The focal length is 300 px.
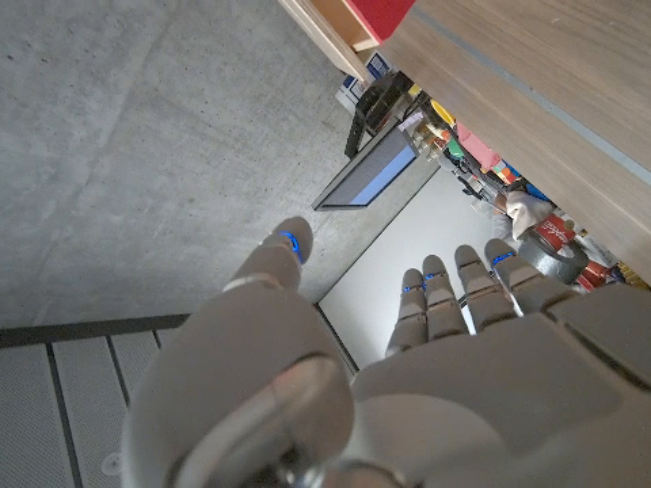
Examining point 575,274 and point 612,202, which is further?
point 575,274

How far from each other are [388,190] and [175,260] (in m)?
1.396

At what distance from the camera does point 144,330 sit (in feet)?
5.427

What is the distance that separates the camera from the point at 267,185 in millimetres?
1531

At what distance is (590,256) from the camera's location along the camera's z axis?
0.590m

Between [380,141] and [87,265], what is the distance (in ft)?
4.109

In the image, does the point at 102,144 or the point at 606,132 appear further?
the point at 102,144

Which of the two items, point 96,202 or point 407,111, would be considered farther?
point 96,202

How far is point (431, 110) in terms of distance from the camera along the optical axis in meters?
0.888

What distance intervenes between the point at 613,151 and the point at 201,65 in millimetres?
1121

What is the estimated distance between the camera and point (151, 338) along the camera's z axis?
1.623m

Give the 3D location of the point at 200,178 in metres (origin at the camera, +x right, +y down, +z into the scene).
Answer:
(-0.501, -0.243, 1.318)

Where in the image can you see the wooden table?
(606, 94)

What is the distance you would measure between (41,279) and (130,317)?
46.5cm

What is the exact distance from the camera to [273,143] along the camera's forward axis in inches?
54.21

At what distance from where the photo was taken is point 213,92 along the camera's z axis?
1.113m

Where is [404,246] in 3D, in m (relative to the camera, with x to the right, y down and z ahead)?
(0.627, 0.017, 2.278)

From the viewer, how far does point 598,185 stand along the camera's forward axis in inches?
11.49
